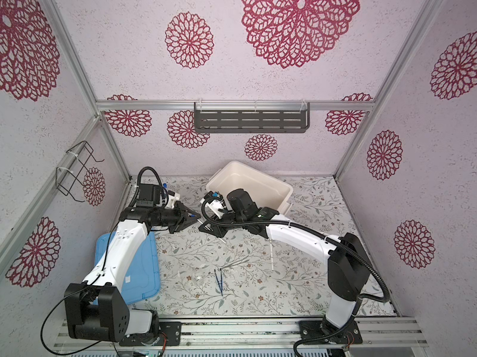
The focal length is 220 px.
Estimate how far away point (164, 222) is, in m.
0.682
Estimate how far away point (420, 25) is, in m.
0.734
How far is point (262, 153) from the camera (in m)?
1.184
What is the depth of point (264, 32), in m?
0.765
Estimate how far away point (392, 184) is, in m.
0.896
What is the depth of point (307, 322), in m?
0.772
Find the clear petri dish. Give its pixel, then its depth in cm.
(198, 278), 87.8 cm
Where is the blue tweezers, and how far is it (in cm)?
(220, 281), 86.8 cm
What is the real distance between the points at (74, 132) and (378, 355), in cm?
132.6
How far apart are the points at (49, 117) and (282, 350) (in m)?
1.075
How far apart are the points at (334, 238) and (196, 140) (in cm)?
81.3
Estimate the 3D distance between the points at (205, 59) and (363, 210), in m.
0.999
